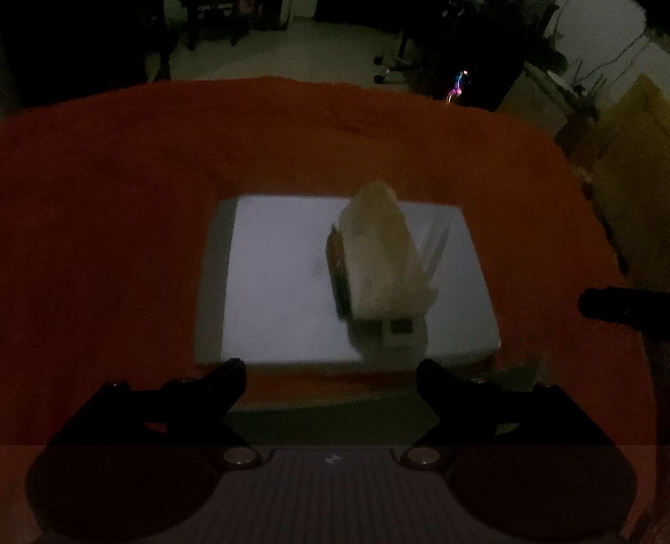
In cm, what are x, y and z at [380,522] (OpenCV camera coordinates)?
(0.7, 3.9, 4.1)

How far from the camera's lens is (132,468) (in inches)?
1.88

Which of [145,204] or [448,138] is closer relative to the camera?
[145,204]

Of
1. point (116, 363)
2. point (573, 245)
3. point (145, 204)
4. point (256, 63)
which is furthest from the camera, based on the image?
point (256, 63)

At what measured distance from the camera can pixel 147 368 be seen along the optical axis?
307 millimetres

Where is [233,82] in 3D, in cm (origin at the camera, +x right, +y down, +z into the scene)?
(-23.5, -47.1, 56.8)

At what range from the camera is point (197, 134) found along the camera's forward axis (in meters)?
0.478

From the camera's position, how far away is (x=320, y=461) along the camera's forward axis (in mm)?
58

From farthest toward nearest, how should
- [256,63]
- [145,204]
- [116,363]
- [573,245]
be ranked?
[256,63] → [573,245] → [145,204] → [116,363]

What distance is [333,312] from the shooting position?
36.3cm

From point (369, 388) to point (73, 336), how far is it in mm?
386

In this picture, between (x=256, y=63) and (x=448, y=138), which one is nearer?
(x=448, y=138)

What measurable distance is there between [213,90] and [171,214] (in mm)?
360

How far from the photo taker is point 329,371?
346mm

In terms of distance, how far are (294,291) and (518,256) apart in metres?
0.403

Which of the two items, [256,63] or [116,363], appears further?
[256,63]

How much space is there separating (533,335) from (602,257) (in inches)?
16.19

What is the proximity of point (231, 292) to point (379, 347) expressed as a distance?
0.184m

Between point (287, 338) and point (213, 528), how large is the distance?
0.307 meters

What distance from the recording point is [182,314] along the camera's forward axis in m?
0.345

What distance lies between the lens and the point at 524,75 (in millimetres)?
857

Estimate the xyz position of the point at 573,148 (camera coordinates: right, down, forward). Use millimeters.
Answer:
(801, -479, 748)

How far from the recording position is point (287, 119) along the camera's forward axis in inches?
21.09
